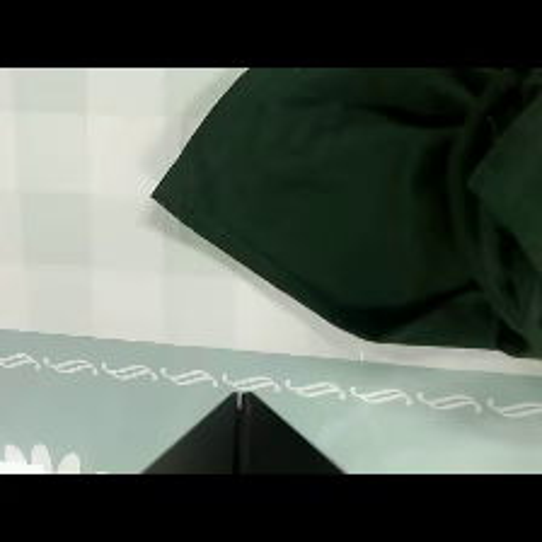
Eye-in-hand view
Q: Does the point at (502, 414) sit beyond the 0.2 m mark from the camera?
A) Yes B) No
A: A)
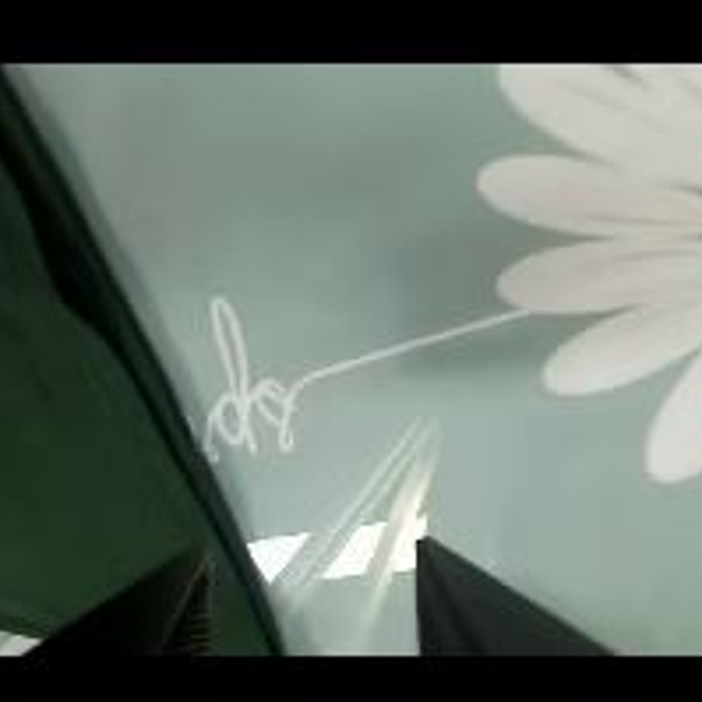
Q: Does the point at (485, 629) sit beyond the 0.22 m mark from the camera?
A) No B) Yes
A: A)
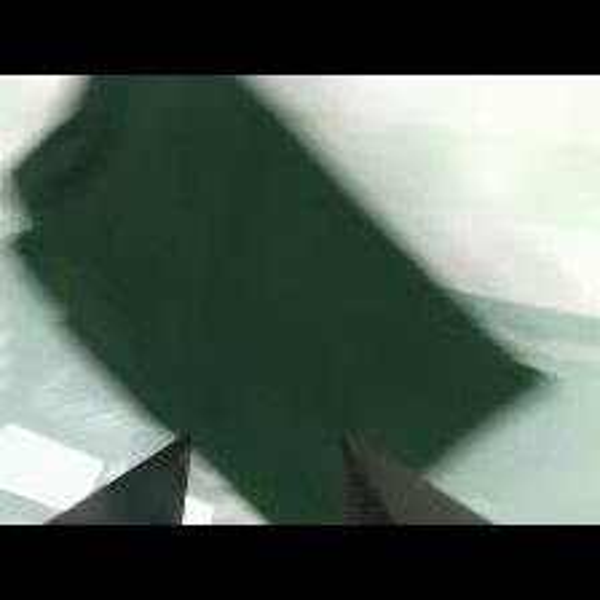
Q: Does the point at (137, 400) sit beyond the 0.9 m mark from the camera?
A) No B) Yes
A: A)
